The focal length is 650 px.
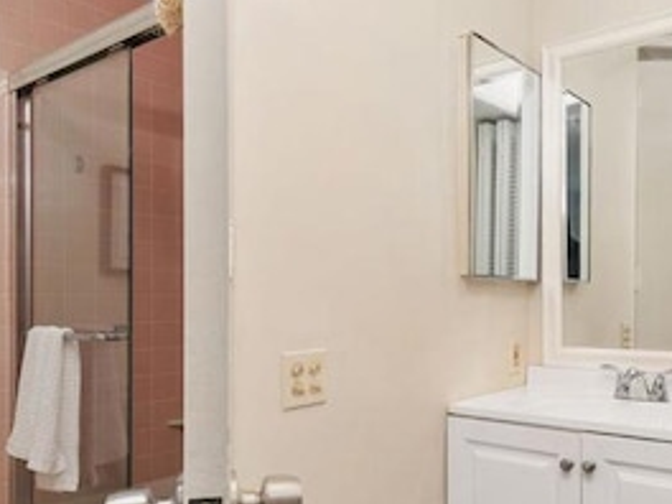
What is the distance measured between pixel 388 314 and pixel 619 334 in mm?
816

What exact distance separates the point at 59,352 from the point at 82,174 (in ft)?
1.78

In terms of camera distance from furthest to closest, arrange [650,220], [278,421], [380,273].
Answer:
[650,220], [380,273], [278,421]

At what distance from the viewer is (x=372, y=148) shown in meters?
1.60

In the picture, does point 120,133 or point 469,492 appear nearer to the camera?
point 469,492

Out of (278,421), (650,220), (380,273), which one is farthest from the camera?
(650,220)

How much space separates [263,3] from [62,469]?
3.85 ft

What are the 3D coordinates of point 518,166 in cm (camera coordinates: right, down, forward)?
(58, -26, 197)

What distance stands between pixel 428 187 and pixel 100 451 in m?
1.20

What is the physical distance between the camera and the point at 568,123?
206cm

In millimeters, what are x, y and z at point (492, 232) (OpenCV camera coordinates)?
(484, -54, 1900)

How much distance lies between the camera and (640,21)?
1894 mm

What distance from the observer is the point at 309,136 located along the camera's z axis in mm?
1447

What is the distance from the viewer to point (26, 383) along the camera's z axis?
148cm

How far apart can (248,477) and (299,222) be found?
53 centimetres

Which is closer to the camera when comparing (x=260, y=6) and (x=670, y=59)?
(x=260, y=6)

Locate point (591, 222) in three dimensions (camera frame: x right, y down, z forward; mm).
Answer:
(842, -93, 2012)

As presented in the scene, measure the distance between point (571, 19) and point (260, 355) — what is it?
153 cm

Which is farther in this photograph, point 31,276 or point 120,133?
point 120,133

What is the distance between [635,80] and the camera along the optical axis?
1.93 m

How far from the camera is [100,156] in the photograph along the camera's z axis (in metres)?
2.04

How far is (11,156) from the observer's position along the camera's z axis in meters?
1.32

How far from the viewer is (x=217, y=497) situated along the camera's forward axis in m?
0.58
